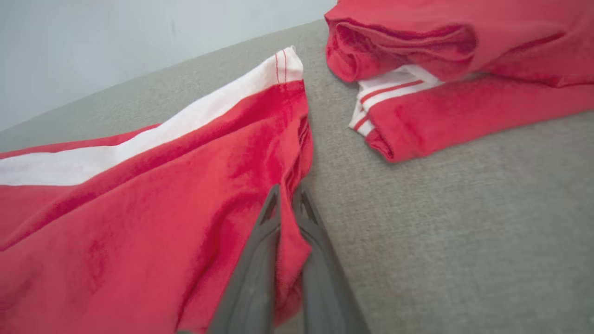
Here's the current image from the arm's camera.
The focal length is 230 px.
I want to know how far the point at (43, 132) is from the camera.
10.5 inches.
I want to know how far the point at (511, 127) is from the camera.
4.9 inches.
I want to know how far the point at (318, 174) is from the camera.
5.3 inches.
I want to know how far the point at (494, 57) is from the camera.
3.6 inches.
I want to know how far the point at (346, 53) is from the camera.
6.7 inches.
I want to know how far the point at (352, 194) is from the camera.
4.9 inches.
